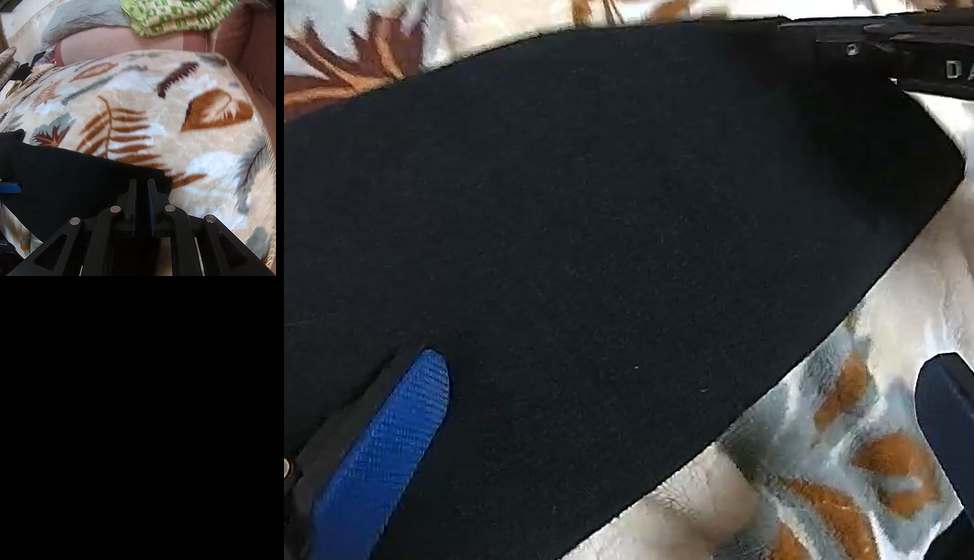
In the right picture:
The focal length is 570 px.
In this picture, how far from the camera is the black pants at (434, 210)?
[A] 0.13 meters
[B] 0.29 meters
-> A
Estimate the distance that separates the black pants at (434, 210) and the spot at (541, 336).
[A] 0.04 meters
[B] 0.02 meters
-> A
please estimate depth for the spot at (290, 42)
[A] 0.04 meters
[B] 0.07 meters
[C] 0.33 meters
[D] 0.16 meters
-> D
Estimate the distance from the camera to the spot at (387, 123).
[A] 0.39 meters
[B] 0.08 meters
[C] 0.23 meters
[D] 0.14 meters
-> D
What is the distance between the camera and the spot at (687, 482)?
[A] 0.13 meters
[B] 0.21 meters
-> A
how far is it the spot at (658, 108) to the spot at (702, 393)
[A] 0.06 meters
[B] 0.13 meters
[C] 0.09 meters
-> C
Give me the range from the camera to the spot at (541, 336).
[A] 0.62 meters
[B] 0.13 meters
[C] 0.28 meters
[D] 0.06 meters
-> B
